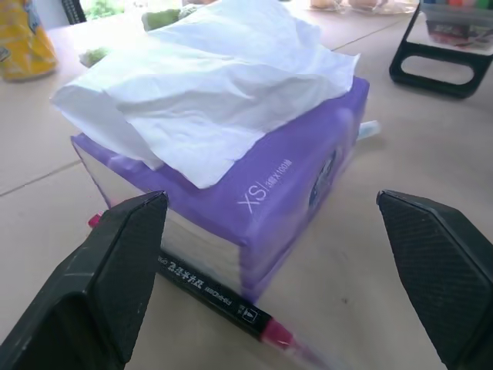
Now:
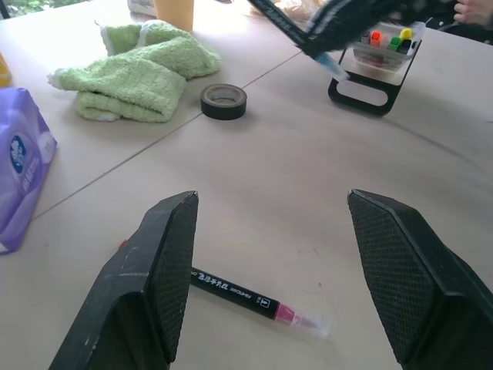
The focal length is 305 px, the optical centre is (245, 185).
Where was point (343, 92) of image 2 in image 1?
[409, 70]
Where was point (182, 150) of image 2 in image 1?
hidden
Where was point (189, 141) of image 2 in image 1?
hidden
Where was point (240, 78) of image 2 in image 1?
hidden
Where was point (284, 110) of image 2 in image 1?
hidden
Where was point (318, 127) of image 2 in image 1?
[372, 109]
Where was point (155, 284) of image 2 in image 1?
on the gripper
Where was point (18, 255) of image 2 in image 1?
out of view
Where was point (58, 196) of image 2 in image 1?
[50, 165]
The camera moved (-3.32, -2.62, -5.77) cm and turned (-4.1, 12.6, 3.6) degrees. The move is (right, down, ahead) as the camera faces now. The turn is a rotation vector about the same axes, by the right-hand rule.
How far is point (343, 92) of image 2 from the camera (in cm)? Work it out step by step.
In image 1: (409, 70)
Lens distortion: small
Without the rotation = (409, 70) rotated by (4.1, -12.6, -3.6) degrees = (326, 48)
Shift in y = 48 - 92 = -44 px
Pixels from centre = 48 - 185 = -137 px
Depth = (focal length * move down - pixels from centre * move ahead) / shift = (305 * (-2.62) - (-137) * (-5.77)) / (-44) = (-799.1 - 790.49) / (-44) = -1589.59 / (-44) = 36.1 cm
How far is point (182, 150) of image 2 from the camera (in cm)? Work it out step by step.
In image 1: hidden, so can't triangulate
Depth by eye: about 27.8 cm
